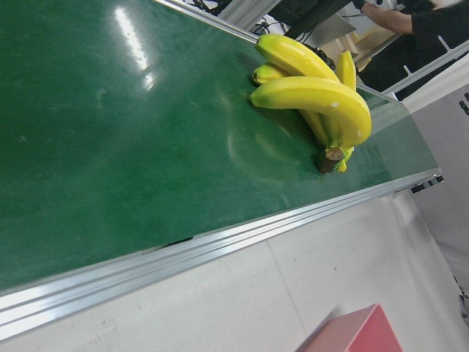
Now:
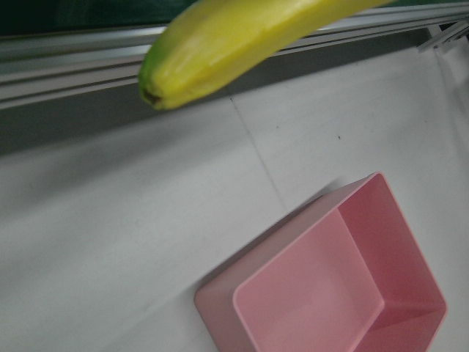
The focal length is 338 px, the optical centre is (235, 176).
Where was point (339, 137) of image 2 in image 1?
[335, 268]
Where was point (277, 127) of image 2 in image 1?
[294, 259]
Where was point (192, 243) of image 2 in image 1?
out of view
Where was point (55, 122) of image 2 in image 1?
hidden
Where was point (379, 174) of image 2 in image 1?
[378, 308]
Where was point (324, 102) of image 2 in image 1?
[322, 238]
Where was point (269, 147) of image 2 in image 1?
[290, 277]
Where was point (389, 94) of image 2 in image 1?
[363, 232]
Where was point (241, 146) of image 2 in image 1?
[273, 275]
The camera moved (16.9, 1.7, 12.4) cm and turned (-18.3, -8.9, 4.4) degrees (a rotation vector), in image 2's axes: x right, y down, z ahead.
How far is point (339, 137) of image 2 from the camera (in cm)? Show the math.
In image 1: (335, 268)
Lens distortion: small
Corrected for the turn = (335, 268) rotated by (18.3, 8.9, -4.4) degrees = (394, 150)
Disparity in x = 394 - 339 = 55 px
Pixels from centre = 394 - 235 = 159 px
Depth = (focal length * move right - pixels from centre * move ahead) / disparity = (338 * 16.9 - 159 * 12.4) / 55 = (5712.2 - 1971.6) / 55 = 3740.6 / 55 = 68.0 cm
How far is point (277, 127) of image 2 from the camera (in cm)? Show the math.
In image 1: (294, 259)
Lens distortion: small
Corrected for the turn = (294, 259) rotated by (18.3, 8.9, -4.4) degrees = (350, 143)
Disparity in x = 350 - 277 = 73 px
Pixels from centre = 350 - 235 = 115 px
Depth = (focal length * move right - pixels from centre * move ahead) / disparity = (338 * 16.9 - 115 * 12.4) / 73 = (5712.2 - 1426) / 73 = 4286.2 / 73 = 58.7 cm
